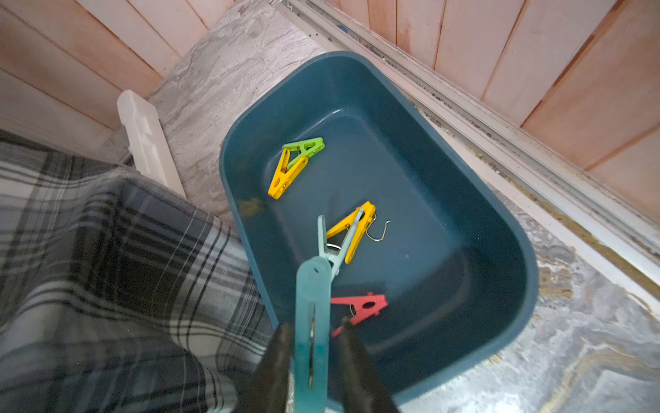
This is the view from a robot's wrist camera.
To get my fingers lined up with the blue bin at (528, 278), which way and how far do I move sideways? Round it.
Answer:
4in to the right
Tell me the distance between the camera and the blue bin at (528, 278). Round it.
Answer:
5in
